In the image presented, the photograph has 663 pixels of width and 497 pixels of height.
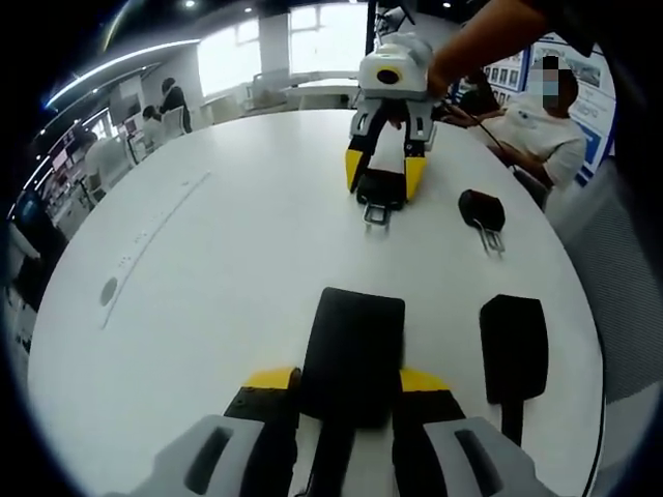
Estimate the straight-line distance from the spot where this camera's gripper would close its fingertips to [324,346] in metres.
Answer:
0.025

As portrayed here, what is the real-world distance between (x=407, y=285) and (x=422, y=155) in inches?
5.71

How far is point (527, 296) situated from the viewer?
6.29 inches

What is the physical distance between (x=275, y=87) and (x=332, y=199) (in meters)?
3.070

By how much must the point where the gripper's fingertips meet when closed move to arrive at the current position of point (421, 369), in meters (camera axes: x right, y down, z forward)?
(0.051, 0.009, 0.014)

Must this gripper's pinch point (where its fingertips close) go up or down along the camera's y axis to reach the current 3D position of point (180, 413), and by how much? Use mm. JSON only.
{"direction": "down", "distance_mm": 46}

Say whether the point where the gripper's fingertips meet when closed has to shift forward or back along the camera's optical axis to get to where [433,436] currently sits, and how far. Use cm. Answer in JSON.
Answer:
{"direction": "back", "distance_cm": 6.5}

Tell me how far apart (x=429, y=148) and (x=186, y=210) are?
0.324m

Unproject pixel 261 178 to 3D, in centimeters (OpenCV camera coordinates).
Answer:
(-11.4, -13.1, 28.7)

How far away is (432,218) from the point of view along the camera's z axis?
226mm

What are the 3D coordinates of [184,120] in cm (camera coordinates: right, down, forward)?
(-252.9, -241.7, 229.9)

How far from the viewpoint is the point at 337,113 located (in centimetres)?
56.1

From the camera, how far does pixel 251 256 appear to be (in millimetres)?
193

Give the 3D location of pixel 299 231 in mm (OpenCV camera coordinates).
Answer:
(-39, -37, 212)

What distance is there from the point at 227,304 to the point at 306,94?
2.237 m

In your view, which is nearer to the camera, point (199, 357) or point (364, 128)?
point (199, 357)

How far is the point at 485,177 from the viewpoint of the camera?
309mm

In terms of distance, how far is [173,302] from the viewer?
0.159m

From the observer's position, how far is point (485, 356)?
0.126m

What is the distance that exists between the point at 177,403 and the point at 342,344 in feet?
0.443

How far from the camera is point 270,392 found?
0.080 m

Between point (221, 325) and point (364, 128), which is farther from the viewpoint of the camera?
point (364, 128)

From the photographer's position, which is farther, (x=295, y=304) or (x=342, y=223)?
(x=342, y=223)

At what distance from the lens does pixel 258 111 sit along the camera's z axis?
2.159 meters

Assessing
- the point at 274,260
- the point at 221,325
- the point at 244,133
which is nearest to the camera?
the point at 221,325

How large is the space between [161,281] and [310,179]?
0.731ft

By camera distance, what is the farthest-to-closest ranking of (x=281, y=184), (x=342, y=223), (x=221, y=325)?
1. (x=281, y=184)
2. (x=342, y=223)
3. (x=221, y=325)
